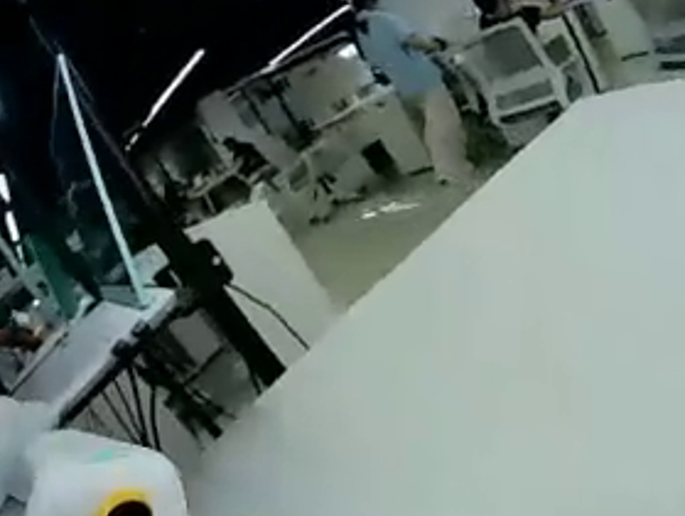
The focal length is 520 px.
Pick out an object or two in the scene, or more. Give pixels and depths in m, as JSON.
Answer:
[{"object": "white table", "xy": [664, 335], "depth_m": 0.284}]

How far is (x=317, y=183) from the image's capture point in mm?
4895

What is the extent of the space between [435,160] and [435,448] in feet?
11.540

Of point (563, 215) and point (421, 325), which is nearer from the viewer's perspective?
point (421, 325)

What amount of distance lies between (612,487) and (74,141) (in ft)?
1.646

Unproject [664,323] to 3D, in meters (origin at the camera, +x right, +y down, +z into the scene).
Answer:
(0.212, 0.036, 0.293)

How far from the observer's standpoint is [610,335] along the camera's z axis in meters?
0.316

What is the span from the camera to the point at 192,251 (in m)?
0.616

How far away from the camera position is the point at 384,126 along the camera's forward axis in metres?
4.593

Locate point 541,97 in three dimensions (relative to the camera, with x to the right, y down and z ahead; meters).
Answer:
(1.072, -0.923, 2.633)

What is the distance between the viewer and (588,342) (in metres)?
0.322

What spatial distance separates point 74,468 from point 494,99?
3040 millimetres

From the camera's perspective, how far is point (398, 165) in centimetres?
466.5

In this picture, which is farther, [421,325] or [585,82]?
[585,82]

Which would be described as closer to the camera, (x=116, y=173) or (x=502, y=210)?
(x=116, y=173)

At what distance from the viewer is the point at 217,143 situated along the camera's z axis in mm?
5343

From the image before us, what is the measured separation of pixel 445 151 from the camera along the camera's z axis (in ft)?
11.905

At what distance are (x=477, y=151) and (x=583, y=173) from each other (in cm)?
323.6
